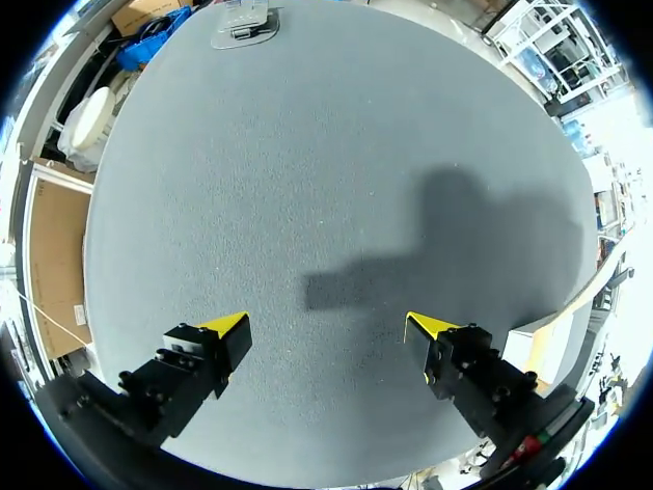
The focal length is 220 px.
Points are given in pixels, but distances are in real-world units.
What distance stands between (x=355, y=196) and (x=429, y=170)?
7.6cm

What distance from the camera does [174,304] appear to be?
5.59 inches

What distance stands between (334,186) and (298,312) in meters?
0.098

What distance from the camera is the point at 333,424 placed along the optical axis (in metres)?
0.156

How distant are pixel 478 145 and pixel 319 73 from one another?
0.186 m

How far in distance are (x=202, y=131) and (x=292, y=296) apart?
156mm

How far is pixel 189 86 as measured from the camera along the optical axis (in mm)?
144

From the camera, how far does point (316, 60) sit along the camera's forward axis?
0.162 m

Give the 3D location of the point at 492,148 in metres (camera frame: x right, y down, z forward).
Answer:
(0.198, -0.113, 0.187)

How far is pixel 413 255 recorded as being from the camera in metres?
0.168

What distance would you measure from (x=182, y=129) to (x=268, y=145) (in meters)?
0.088

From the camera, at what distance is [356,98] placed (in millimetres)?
166

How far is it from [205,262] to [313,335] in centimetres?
9.9

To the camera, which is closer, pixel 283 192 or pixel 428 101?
pixel 283 192

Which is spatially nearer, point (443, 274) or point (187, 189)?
point (187, 189)

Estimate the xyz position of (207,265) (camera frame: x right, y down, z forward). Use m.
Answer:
(-0.090, 0.016, 0.147)

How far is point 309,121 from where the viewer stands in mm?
159

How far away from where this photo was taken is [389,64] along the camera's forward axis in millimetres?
172

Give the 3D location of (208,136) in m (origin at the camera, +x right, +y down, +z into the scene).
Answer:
(-0.100, -0.090, 0.148)

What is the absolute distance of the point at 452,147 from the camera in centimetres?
17.7

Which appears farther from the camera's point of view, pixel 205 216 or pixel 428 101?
pixel 428 101
